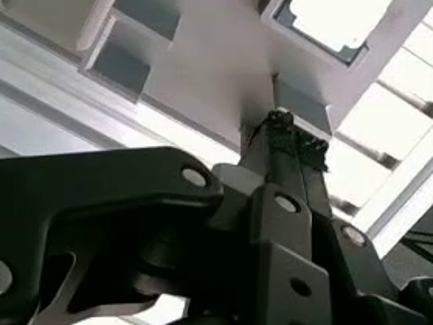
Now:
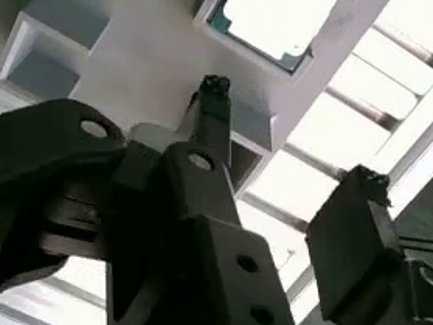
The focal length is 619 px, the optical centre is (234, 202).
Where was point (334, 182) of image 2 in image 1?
[379, 166]
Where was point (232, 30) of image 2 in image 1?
[296, 24]
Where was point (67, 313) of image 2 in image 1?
hidden
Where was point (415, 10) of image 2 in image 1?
out of view
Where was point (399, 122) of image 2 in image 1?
out of view
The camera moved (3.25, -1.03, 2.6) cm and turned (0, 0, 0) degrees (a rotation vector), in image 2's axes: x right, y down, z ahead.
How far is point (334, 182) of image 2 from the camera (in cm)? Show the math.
Same point in image 1: (379, 166)
Lens distortion: small
Without the rotation = (379, 166) rotated by (0, 0, 0) degrees = (379, 166)
Disparity in x = 379 − 334 = 45 px
Pixels from centre = 379 − 234 = 145 px
Depth = (focal length × move right − pixels from centre × move ahead) ÷ disparity = (619 × 3.25 − 145 × 2.6) ÷ 45 = (2011.75 − 377) ÷ 45 = 1634.75 ÷ 45 = 36.3 cm
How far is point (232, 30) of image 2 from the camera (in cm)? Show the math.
Same point in image 1: (296, 24)
Lens distortion: small
Without the rotation = (296, 24) rotated by (0, 0, 0) degrees = (296, 24)
Disparity in x = 296 − 232 = 64 px
Pixels from centre = 296 − 234 = 62 px
Depth = (focal length × move right − pixels from centre × move ahead) ÷ disparity = (619 × 3.25 − 62 × 2.6) ÷ 64 = (2011.75 − 161.2) ÷ 64 = 1850.55 ÷ 64 = 28.9 cm
